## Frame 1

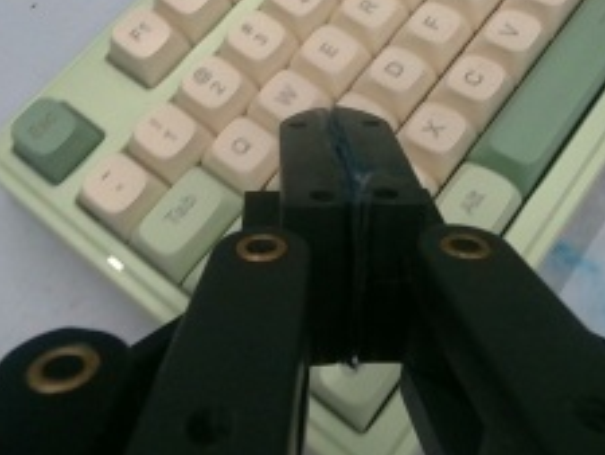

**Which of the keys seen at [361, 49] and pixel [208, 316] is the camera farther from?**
keys seen at [361, 49]

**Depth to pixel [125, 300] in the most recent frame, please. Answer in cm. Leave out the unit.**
17.4

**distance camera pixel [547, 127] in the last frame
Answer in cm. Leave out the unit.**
14.7

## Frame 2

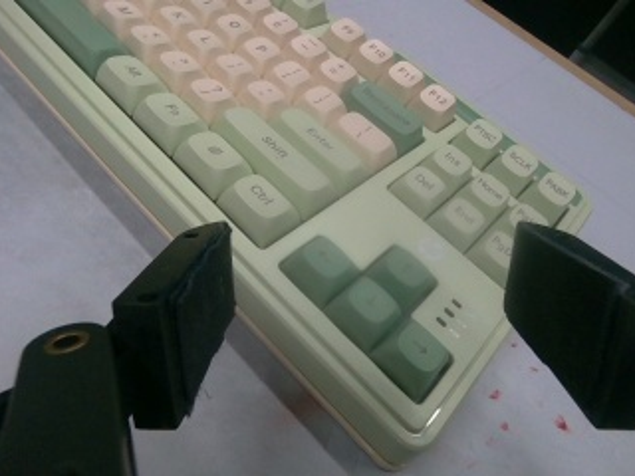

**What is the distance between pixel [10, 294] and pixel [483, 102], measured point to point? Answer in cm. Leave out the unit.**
28.0

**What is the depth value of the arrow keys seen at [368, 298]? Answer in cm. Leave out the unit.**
12.7

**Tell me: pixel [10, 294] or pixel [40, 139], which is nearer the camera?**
pixel [10, 294]

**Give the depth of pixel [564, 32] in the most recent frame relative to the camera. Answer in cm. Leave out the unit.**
140.8

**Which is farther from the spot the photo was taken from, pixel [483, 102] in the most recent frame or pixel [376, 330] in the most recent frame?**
pixel [483, 102] in the most recent frame

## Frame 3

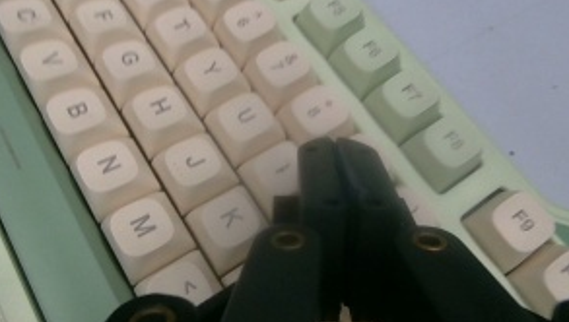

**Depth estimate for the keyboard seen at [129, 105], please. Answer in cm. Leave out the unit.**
11.8

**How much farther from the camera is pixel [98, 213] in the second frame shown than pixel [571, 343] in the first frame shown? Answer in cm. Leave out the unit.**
9.1

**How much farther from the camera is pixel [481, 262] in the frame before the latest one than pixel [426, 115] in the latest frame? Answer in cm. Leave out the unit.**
3.1

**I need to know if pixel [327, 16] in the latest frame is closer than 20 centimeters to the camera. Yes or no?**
yes

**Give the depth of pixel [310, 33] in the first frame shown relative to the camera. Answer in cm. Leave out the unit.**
16.7

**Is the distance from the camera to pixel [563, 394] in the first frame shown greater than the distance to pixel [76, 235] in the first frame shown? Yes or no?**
no

